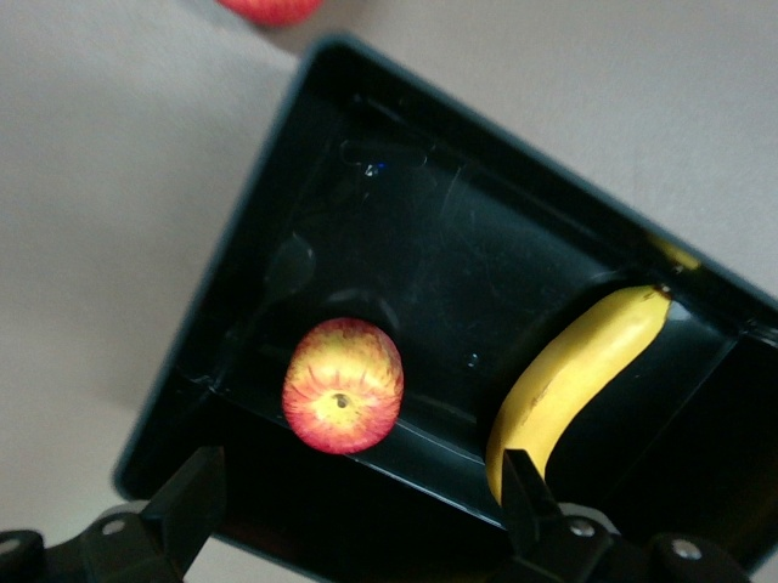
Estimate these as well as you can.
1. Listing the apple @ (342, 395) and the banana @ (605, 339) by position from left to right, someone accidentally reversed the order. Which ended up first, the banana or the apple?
The banana.
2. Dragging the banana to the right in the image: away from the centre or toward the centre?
Away from the centre.
